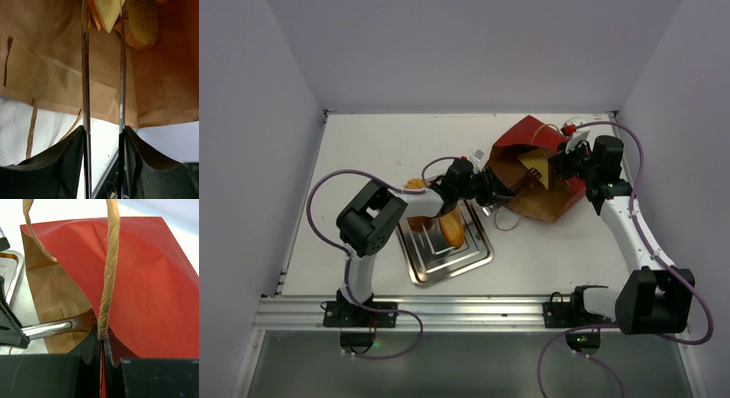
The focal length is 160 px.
In order to align with the speckled golden loaf @ [142, 23], should the arm translate left or right? Answer in a sentence.
To line up with the speckled golden loaf @ [142, 23], the gripper must shift right.
The gripper tips — how far from the pale yellow wedge @ [106, 10]? Answer in a sentence.
The distance from the fingertips to the pale yellow wedge @ [106, 10] is 6.2 inches.
Depth of the speckled golden loaf @ [142, 23] from the viewer? Answer in a sentence.
The estimated depth of the speckled golden loaf @ [142, 23] from the camera is 11.7 inches.
